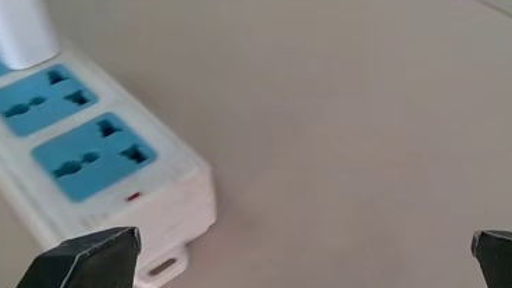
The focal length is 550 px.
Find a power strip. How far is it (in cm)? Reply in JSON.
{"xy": [75, 153], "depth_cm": 19.7}
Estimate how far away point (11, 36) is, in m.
0.219
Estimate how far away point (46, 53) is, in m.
0.232
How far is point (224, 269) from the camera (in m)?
0.214
